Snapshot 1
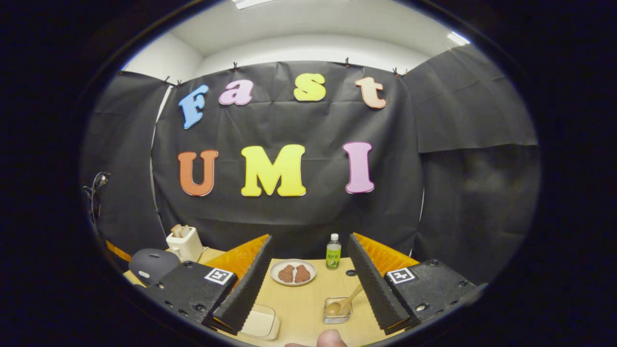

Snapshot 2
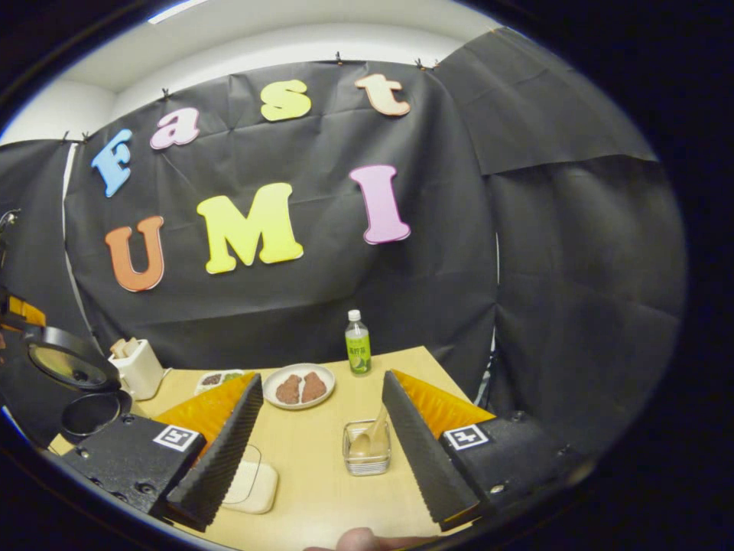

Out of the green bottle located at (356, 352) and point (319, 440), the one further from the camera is the green bottle located at (356, 352).
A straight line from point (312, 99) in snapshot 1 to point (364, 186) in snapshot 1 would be 0.660 m long.
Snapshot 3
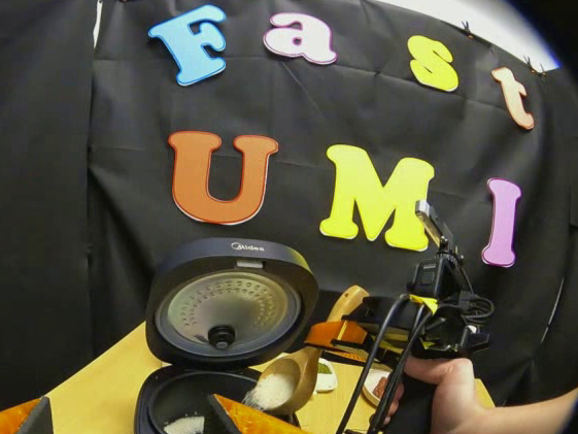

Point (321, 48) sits 0.869 m from the camera.
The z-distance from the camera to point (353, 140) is 0.892 m.
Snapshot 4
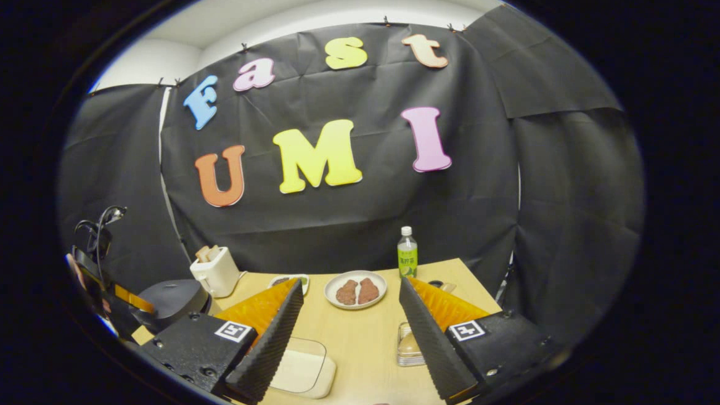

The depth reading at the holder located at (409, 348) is 0.276 m.
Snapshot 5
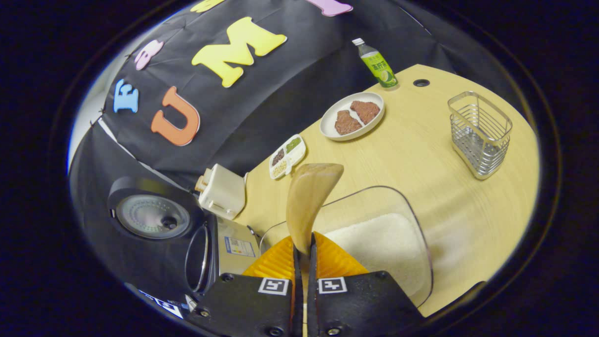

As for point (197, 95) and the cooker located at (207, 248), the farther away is point (197, 95).
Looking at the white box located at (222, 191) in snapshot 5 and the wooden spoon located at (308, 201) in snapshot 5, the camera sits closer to the wooden spoon.
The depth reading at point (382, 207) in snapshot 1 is 0.817 m.
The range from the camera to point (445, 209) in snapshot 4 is 0.794 m.
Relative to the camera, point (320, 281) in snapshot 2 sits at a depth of 0.816 m.
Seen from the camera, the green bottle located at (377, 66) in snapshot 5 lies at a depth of 0.308 m.
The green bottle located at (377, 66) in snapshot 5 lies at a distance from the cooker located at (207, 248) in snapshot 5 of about 0.617 m.
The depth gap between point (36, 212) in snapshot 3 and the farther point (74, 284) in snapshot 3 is 0.125 m.
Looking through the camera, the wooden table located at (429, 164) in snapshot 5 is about 0.202 m away.
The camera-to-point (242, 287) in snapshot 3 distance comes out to 0.379 m.
